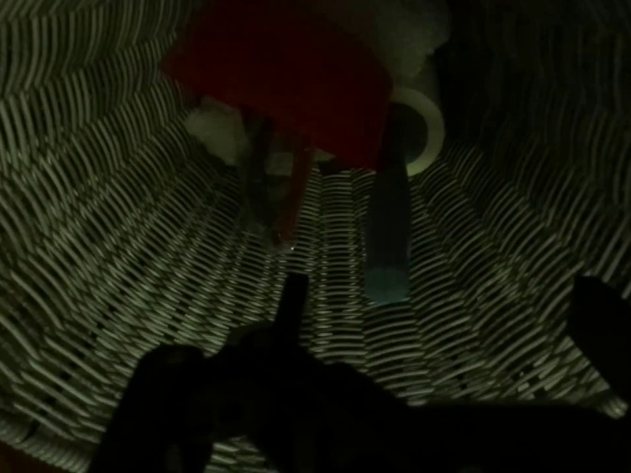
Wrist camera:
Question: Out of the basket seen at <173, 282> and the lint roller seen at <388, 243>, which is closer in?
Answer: The lint roller

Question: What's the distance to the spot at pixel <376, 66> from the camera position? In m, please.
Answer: 0.232 metres

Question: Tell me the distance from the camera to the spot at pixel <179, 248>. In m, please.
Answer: 0.300 metres

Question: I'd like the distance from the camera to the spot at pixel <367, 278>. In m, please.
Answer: 0.192 metres

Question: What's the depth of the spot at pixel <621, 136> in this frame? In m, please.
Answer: 0.176 metres

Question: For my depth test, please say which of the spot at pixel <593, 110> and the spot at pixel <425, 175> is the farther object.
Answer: The spot at pixel <425, 175>

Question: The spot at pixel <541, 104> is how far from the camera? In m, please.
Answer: 0.229 metres

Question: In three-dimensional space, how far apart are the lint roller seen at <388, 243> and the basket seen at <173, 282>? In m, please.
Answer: 0.145 metres

